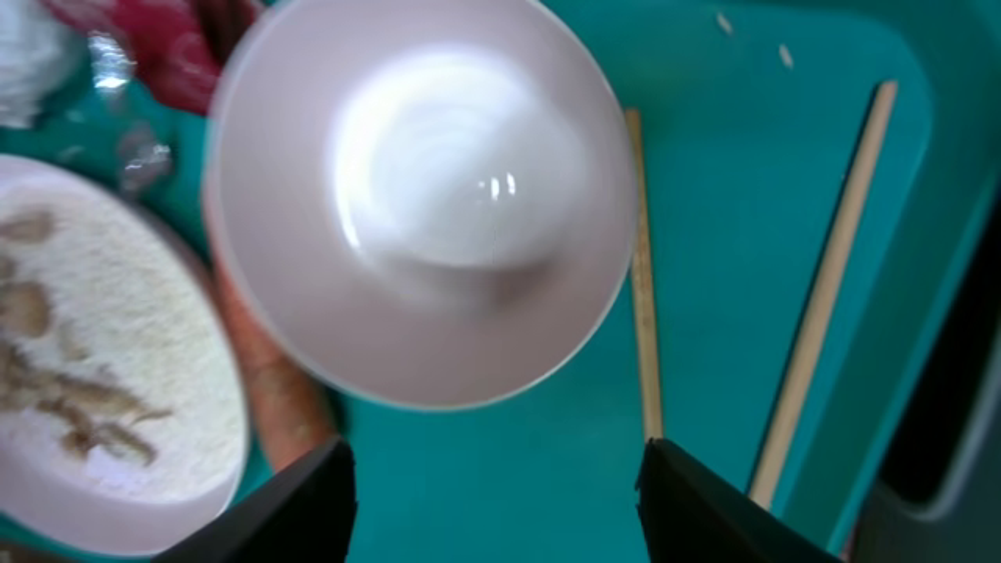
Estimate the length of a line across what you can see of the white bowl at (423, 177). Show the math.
True size ≈ 12.5 cm
Opposite edges: (205, 204), (635, 204)
Size in pixels = 635 − 205 = 430 px
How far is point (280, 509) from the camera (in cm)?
6.5
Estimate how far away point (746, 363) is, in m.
0.183
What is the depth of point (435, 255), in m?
0.187
